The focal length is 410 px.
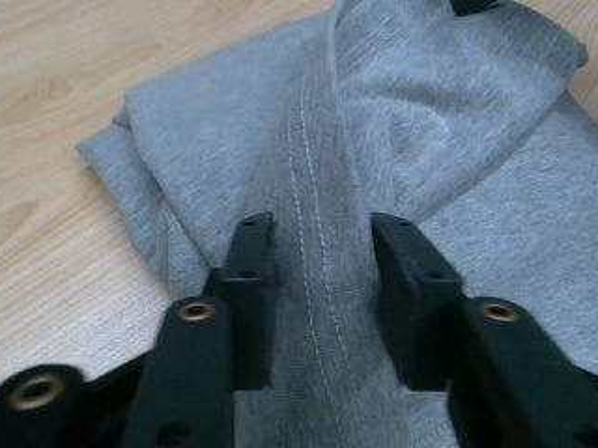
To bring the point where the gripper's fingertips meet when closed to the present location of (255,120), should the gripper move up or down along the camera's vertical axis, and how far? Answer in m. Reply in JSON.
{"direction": "up", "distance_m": 0.047}

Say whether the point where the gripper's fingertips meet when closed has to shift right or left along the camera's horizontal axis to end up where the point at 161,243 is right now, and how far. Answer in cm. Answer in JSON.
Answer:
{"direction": "left", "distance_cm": 5.3}

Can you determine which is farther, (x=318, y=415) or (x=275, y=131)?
(x=275, y=131)

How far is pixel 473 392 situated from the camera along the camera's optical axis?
6.6 centimetres

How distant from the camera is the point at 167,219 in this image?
135 mm

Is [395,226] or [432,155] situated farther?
[432,155]

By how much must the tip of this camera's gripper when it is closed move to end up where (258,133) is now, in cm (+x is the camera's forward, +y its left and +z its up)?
(3.5, 2.0, 4.1)

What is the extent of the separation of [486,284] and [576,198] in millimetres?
64

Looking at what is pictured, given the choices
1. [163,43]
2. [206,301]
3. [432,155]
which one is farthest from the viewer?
[163,43]

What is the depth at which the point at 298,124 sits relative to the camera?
0.383 feet

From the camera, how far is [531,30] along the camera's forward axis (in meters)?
0.182

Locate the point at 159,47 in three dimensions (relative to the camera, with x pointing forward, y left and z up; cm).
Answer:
(22.1, 7.7, 9.8)

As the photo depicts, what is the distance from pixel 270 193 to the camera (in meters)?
0.114

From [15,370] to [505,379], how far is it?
0.497ft

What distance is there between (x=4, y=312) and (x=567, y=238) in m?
0.218

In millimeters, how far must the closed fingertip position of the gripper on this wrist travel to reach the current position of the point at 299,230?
17

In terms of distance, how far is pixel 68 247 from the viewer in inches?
6.23

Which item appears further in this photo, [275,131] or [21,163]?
[21,163]

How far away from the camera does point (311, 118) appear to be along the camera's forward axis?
0.114m

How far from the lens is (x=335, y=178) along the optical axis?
0.329 feet

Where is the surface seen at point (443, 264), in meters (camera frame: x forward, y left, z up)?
(0.081, -0.028, -0.008)

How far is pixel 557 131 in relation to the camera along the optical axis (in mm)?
186

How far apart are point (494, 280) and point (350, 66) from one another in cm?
10.2

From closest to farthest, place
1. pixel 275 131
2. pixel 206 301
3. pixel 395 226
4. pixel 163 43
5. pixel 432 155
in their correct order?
1. pixel 206 301
2. pixel 395 226
3. pixel 275 131
4. pixel 432 155
5. pixel 163 43

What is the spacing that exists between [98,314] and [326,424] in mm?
101

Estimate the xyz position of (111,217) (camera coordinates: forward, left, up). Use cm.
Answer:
(16.7, 7.9, 0.3)

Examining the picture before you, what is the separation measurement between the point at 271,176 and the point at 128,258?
0.258 feet
